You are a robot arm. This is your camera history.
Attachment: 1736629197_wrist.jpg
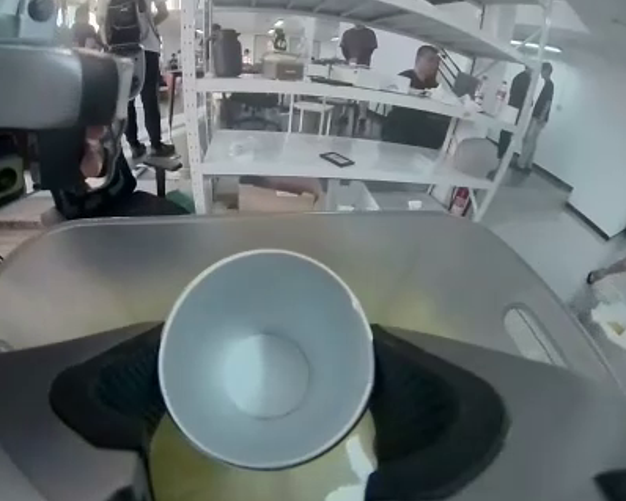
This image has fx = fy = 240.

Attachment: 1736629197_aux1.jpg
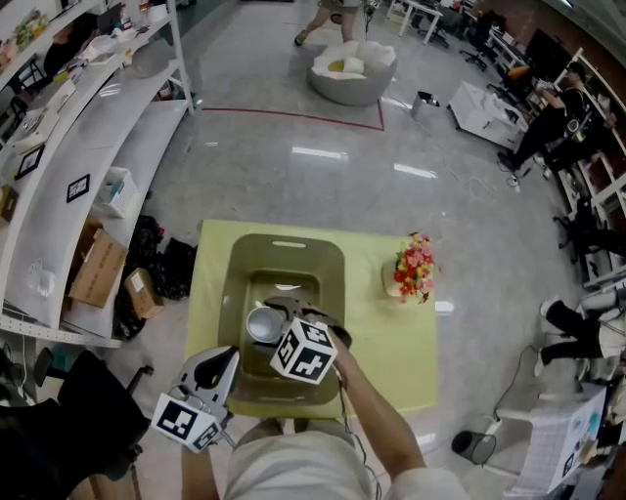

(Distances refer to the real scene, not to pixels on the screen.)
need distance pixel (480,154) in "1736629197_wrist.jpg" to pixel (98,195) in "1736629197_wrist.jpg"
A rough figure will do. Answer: Around 2385 mm
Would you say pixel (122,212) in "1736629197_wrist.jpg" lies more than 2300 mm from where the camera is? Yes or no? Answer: No
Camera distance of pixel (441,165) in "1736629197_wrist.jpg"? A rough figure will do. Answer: Around 1573 mm
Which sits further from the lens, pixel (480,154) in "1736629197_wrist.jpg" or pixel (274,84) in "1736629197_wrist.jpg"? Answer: Pixel (480,154) in "1736629197_wrist.jpg"
